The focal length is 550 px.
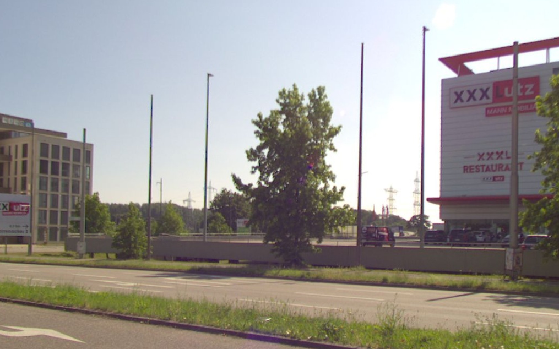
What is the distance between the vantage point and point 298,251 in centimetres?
2978

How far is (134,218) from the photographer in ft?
132

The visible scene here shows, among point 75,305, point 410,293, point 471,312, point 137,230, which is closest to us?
point 75,305

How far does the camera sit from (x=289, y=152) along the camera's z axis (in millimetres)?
29295

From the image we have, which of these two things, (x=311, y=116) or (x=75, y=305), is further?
(x=311, y=116)

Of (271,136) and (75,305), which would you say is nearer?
(75,305)

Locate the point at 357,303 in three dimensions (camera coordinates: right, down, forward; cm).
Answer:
(199, 321, 1400)

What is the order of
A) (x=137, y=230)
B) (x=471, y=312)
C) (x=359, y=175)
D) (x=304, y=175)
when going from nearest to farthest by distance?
(x=471, y=312) < (x=359, y=175) < (x=304, y=175) < (x=137, y=230)

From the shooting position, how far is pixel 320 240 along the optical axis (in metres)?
29.4

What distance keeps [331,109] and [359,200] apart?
19.9 ft

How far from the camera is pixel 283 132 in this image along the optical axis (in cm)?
2909

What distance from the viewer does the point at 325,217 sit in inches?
1195

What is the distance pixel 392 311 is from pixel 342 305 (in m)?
1.48

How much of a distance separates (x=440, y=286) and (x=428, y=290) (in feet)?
2.47

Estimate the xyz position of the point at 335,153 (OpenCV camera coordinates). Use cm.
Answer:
(325, -117, 3221)

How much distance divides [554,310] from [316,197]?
16.7 meters

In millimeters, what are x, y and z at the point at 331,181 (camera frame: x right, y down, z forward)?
(2834, 422, 30356)

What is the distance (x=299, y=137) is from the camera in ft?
96.4

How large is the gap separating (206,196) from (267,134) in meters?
13.5

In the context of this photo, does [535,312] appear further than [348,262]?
No

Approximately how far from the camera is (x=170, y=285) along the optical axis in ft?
62.7

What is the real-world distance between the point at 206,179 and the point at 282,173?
1283 cm

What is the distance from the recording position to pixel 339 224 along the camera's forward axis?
31521 mm
